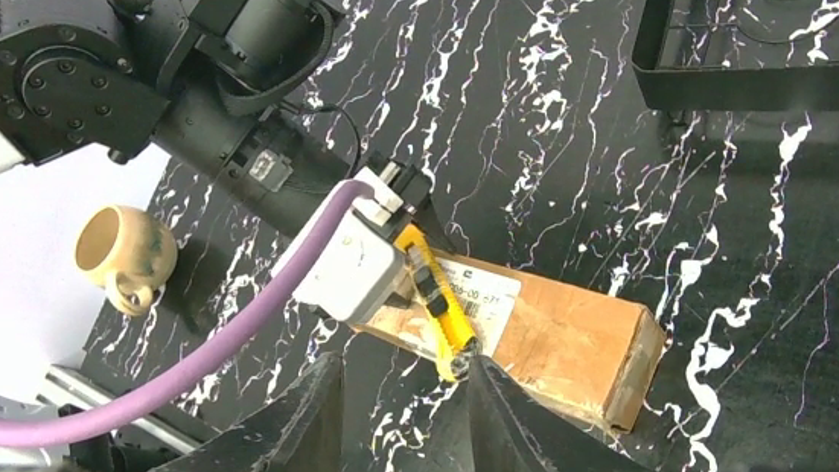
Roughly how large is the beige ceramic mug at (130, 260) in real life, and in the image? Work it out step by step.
Physical size ≈ 11.2 cm
Edges: (84, 230), (164, 282)
Size in the image = √((164 - 84)² + (282 - 230)²) = 95 px
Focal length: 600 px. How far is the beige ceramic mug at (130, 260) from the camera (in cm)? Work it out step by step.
Distance from the camera = focal length · physical size / size in the image = 600 · 11.2 / 95 = 70.7 cm
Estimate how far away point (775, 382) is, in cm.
36.5
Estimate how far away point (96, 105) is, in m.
0.262
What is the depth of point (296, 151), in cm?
32.0
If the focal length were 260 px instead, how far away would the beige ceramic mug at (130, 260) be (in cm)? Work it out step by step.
Distance from the camera = focal length · physical size / size in the image = 260 · 11.2 / 95 = 30.7 cm
